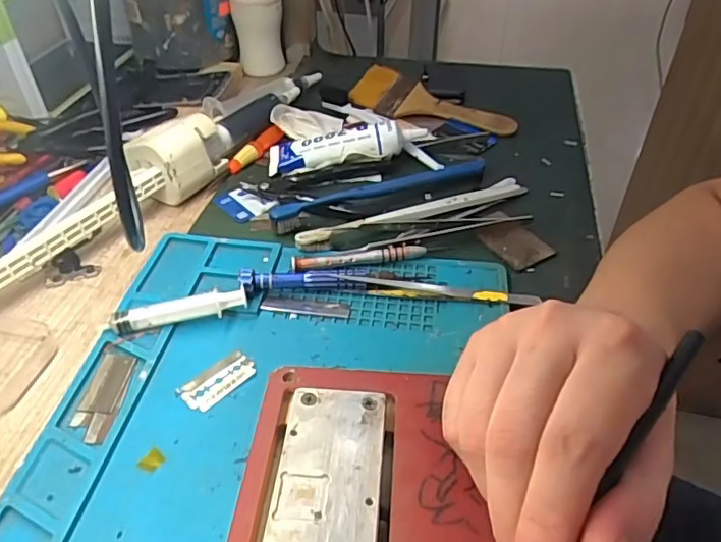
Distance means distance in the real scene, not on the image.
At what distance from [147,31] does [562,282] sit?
483 mm

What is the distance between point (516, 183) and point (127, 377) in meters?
0.324

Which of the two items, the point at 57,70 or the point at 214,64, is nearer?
the point at 214,64

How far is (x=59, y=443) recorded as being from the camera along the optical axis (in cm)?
30.3

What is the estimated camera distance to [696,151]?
0.974m

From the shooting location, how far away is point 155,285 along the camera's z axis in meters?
0.388

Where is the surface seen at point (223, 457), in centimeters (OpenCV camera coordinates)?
(-7.0, 9.6, 30.0)

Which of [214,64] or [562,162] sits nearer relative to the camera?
[562,162]

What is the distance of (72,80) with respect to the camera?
72.1cm

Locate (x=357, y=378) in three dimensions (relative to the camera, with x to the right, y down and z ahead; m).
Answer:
(-0.001, 0.049, 0.265)

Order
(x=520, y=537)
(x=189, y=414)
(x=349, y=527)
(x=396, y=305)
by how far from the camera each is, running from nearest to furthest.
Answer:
(x=520, y=537) < (x=349, y=527) < (x=189, y=414) < (x=396, y=305)

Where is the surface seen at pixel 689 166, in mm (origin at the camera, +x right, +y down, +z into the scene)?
(562, -178, 999)

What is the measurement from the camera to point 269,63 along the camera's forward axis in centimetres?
65.0

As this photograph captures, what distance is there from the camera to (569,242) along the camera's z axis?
0.425m

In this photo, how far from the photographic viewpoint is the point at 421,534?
0.698ft

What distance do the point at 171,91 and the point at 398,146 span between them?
26.2 cm

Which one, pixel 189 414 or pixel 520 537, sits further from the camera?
pixel 189 414

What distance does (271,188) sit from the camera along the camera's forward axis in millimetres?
468

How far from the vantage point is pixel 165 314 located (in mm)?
358

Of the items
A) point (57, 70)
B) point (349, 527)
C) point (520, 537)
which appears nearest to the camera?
point (520, 537)

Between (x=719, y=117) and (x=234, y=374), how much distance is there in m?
0.871

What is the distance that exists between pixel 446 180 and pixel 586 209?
110mm
